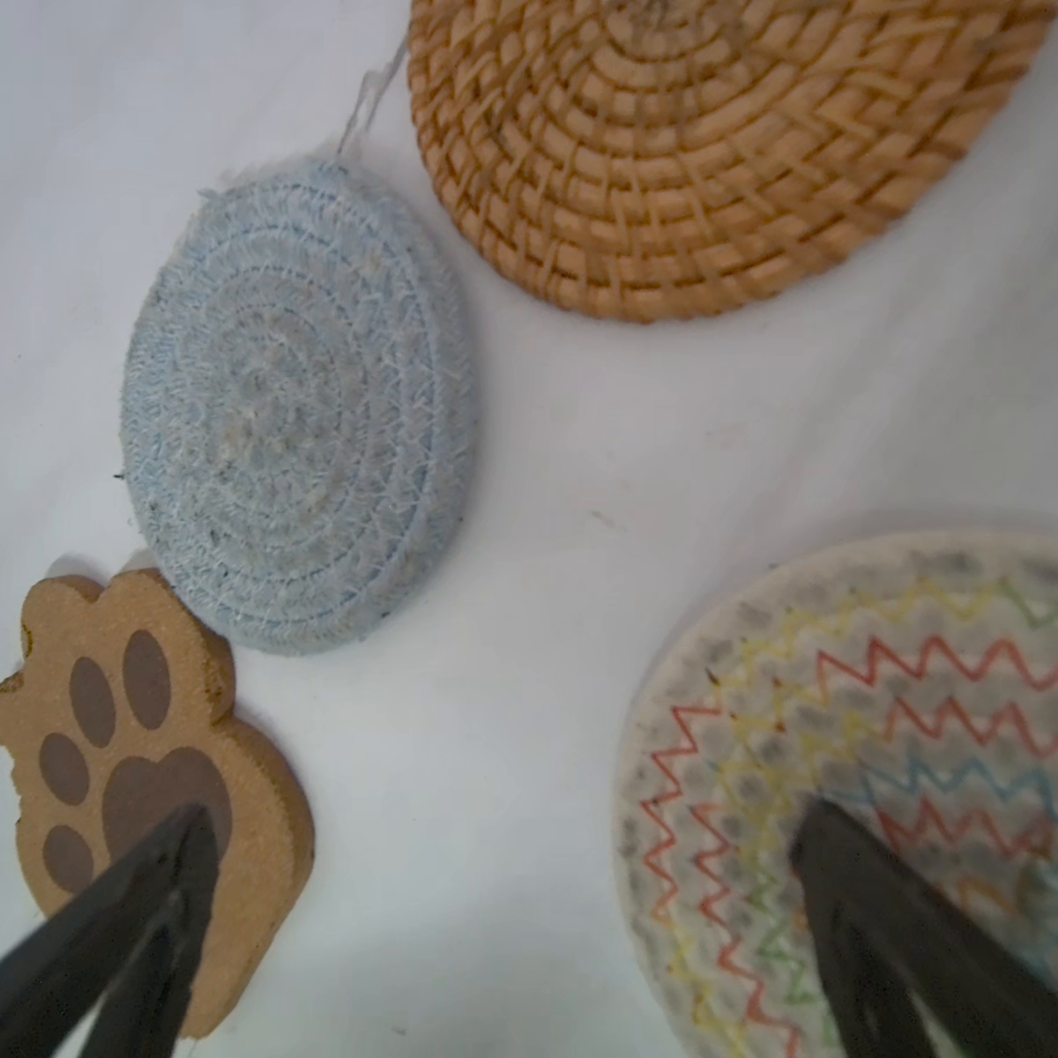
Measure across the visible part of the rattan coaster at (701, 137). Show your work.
Physical span ≈ 9.1 cm
Opposite edges: (424, 162), (957, 162)
Span in pixels = 957 - 424 = 533 px
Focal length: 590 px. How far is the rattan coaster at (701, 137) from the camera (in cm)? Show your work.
Depth = focal length · physical span / span in pixels = 590 · 9.1 / 533 = 10.1 cm
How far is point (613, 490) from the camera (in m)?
0.113
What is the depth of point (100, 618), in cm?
16.9
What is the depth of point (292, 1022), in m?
0.155
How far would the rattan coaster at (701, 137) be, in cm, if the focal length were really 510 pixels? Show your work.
Depth = focal length · physical span / span in pixels = 510 · 9.1 / 533 = 8.7 cm
